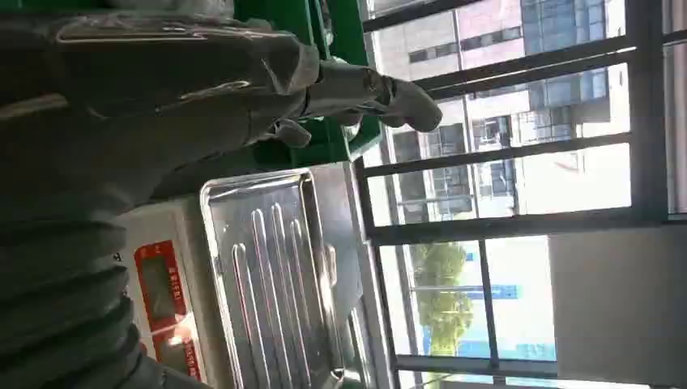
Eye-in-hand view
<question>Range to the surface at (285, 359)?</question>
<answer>40.7 cm</answer>
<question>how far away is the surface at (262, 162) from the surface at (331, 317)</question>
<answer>26.2 cm</answer>
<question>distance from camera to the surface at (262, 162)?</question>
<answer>54.5 cm</answer>
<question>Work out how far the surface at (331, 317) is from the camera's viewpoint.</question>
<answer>53.2 cm</answer>
